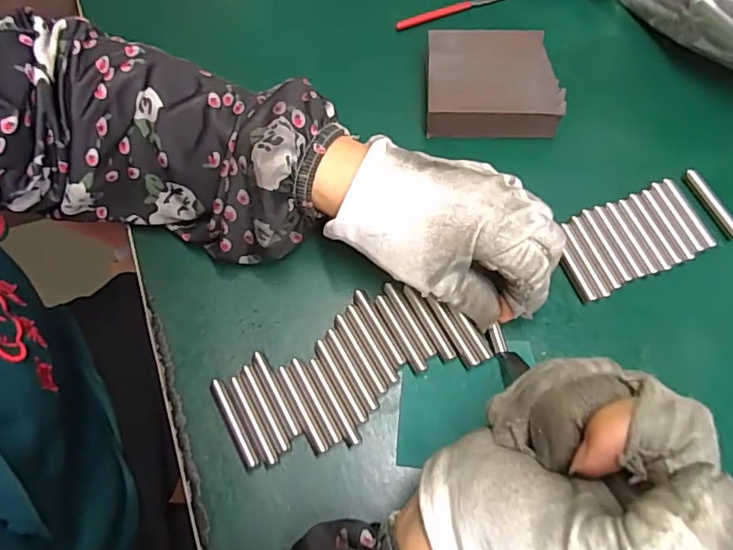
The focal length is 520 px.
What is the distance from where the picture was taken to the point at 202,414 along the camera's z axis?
26.8 centimetres

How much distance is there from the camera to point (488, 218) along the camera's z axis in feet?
0.789

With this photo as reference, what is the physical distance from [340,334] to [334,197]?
0.075 m

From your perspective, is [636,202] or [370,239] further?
[636,202]

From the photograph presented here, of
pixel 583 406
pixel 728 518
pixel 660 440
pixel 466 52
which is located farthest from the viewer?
pixel 466 52

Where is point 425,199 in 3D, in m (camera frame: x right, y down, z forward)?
(0.027, -0.035, 0.244)

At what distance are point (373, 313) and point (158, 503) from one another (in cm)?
24.7

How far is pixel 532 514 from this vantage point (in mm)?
150

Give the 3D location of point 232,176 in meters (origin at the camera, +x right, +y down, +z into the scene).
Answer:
(-0.065, -0.048, 0.254)

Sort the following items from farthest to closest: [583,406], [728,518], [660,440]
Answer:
[583,406] > [660,440] > [728,518]

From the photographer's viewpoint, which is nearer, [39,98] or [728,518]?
[728,518]

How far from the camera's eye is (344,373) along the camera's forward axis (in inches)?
10.72

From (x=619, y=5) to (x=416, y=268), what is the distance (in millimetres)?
288

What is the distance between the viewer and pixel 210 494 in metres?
0.251

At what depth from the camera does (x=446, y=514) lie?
0.576ft

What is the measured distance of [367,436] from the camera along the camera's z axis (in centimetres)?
26.5

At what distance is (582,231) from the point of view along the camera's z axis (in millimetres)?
302

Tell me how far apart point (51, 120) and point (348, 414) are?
21.4cm

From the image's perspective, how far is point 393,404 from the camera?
26.9 centimetres

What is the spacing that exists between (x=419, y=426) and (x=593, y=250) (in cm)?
14.0

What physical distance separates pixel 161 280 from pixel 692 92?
379mm

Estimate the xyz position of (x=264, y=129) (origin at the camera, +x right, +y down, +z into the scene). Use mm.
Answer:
(-48, -68, 246)

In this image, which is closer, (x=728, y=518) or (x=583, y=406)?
(x=728, y=518)
